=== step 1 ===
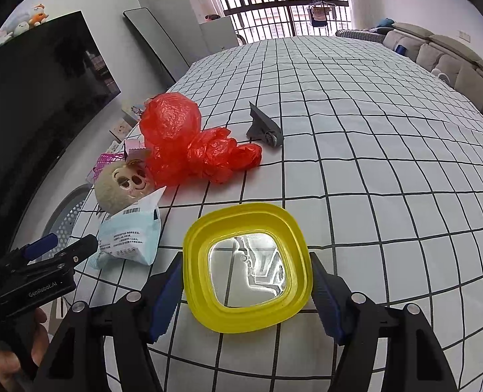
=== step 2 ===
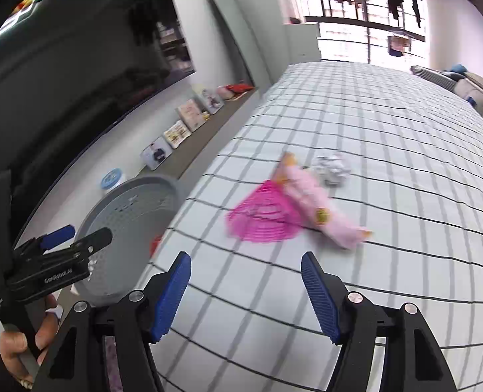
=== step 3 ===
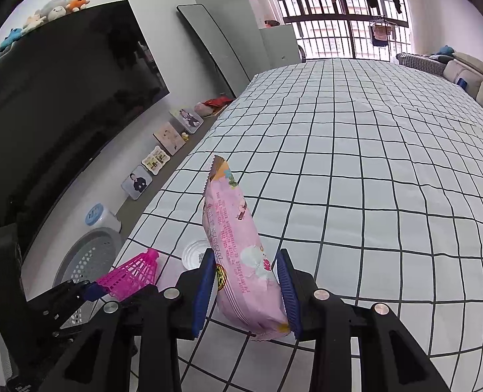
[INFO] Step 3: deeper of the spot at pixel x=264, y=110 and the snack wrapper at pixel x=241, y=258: The spot at pixel x=264, y=110
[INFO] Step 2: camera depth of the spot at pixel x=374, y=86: 45.5 cm
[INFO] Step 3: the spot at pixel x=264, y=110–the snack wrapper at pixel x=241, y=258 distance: 38.5 cm
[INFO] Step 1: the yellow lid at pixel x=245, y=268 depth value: 14.5 cm
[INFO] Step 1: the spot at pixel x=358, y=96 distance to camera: 26.6 cm
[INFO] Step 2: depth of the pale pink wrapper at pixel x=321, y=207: 16.9 cm
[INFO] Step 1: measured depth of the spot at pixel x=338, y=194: 16.4 cm
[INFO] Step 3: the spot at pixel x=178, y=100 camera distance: 140.0 cm
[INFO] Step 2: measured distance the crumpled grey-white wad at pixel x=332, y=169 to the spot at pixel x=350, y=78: 53.7 cm
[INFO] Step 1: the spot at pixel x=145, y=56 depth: 151.7 cm
